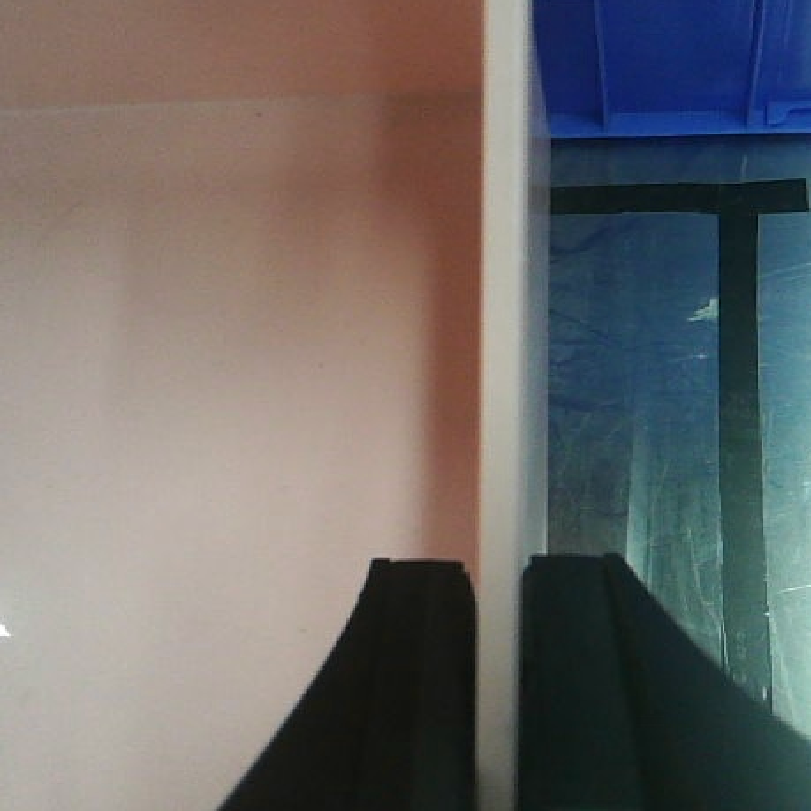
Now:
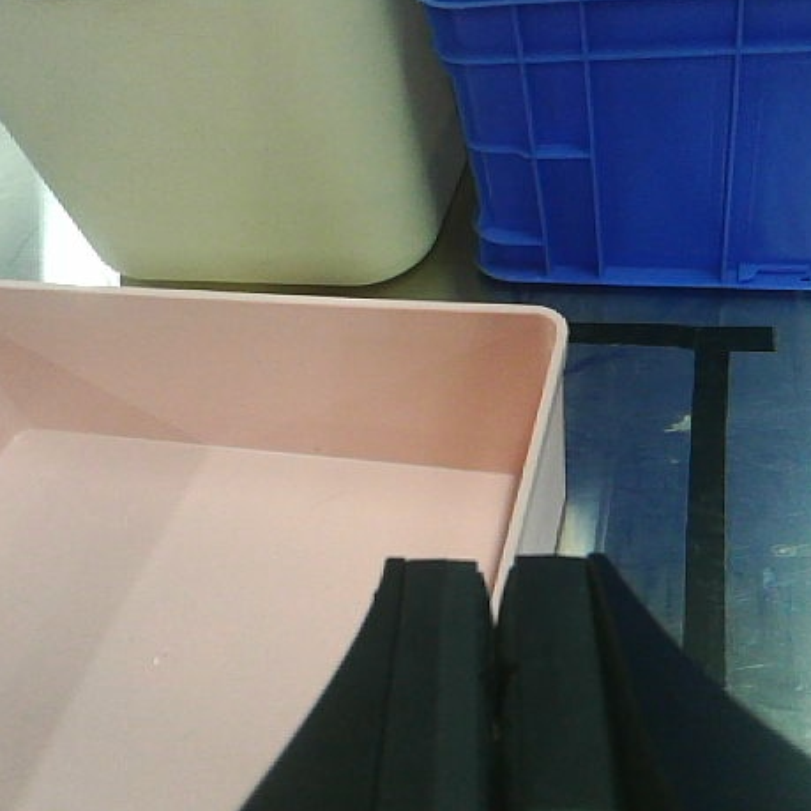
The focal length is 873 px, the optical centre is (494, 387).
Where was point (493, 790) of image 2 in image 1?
on the gripper
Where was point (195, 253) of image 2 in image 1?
hidden
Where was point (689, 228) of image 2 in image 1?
[711, 68]
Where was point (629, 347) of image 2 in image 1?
[644, 215]
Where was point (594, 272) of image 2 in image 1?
[598, 122]
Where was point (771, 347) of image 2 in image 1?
[805, 205]
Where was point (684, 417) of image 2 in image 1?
[710, 301]
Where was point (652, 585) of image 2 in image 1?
[685, 503]
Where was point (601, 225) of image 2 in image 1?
[606, 69]
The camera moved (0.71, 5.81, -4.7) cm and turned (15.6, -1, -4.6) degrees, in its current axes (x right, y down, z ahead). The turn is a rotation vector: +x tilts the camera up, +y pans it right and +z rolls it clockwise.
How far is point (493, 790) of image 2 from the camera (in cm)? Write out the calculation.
In image 1: it moves with the camera, so can't triangulate
Estimated depth ≈ 7.5 cm
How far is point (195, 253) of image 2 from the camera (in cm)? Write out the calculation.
In image 1: hidden, so can't triangulate
Estimated depth ≈ 51.0 cm
